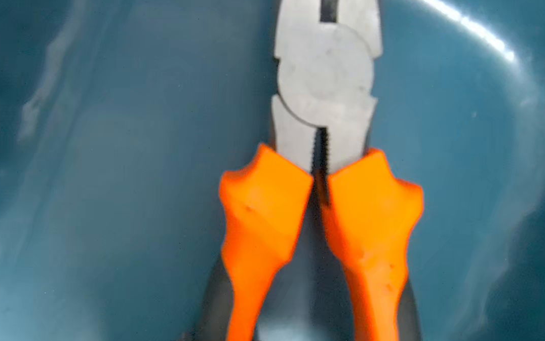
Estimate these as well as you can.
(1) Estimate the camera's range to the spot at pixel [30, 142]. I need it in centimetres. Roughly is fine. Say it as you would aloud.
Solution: nine centimetres
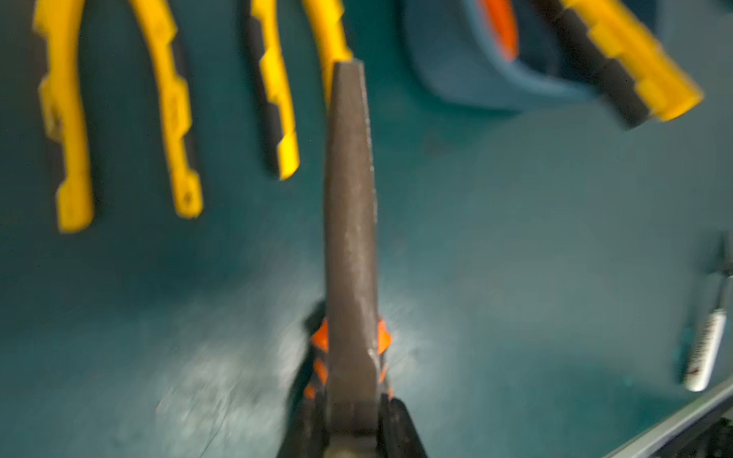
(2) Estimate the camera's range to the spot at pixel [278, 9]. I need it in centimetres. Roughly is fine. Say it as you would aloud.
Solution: seventeen centimetres
